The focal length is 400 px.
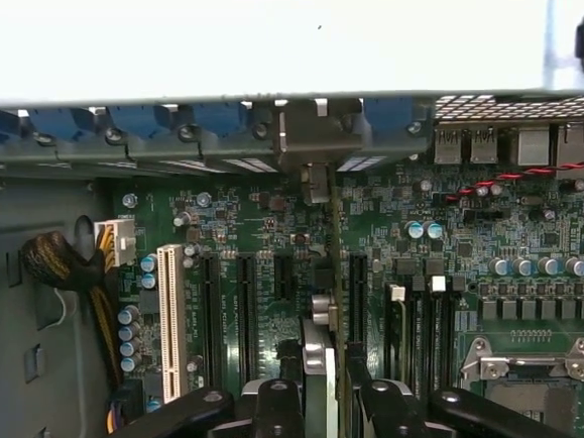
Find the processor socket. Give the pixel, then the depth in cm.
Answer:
(531, 375), 21.3 cm

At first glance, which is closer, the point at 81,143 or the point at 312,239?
the point at 81,143

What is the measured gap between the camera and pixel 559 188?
0.209 m

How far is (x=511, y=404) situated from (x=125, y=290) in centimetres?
22.5

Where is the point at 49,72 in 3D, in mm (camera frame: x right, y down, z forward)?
(-41, -25, 68)

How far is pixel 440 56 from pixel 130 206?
0.194 m

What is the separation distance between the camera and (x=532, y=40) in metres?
0.063

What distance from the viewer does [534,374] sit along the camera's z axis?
0.699ft

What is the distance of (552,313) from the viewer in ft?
0.687

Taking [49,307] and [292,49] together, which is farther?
[49,307]

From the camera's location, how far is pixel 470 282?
0.214 metres

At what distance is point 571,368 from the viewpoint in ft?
0.694

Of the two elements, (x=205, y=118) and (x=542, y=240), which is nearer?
(x=205, y=118)

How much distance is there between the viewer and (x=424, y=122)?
10.5cm

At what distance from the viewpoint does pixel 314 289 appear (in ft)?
0.713

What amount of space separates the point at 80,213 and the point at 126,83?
0.159 meters

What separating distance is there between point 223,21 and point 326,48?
0.057 feet

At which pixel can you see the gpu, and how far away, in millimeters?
(321,281), 208 millimeters

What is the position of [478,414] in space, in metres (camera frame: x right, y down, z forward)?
(0.044, 0.046, 0.092)
